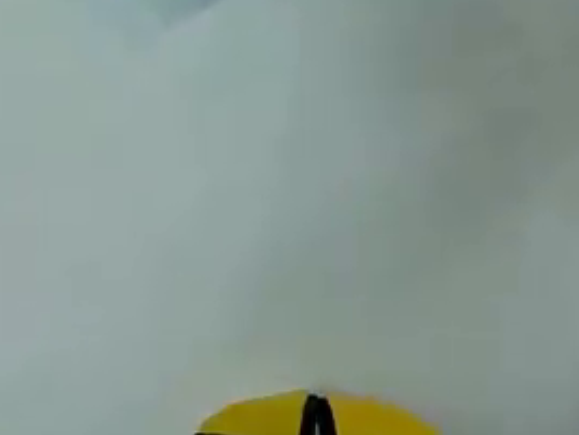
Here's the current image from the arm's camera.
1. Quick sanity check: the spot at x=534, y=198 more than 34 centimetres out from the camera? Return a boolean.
False
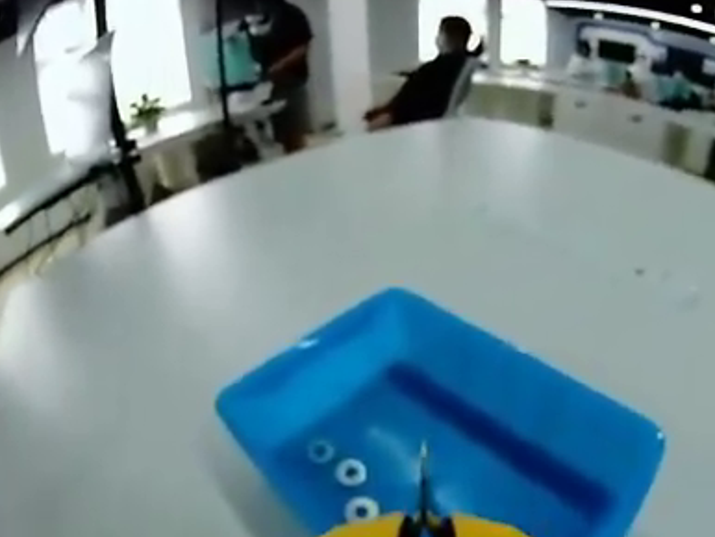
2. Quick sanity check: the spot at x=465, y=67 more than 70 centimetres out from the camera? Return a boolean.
True
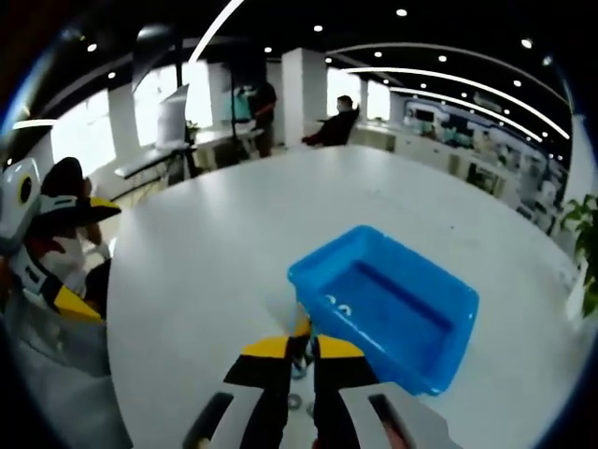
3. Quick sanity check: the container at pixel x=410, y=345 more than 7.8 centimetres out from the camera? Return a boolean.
True
